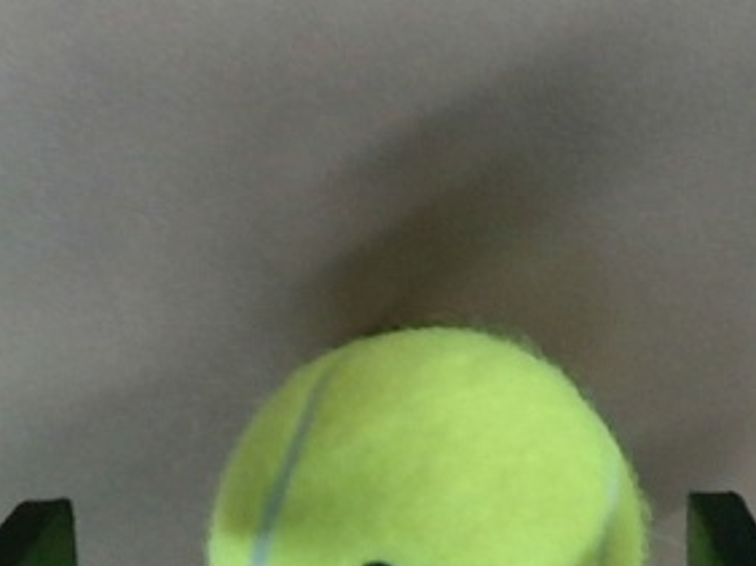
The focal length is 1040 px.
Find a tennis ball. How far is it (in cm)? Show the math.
Location: (430, 535)
Opposite edges: (207, 551), (644, 551)
Span in pixels = 644 − 207 = 437 px
Actual span ≈ 6.5 cm
Depth = focal length × actual span ÷ span in pixels = 1040 × 6.5 ÷ 437 = 15.5 cm
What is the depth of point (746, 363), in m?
0.20
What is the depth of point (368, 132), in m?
0.18
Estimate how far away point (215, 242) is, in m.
0.19
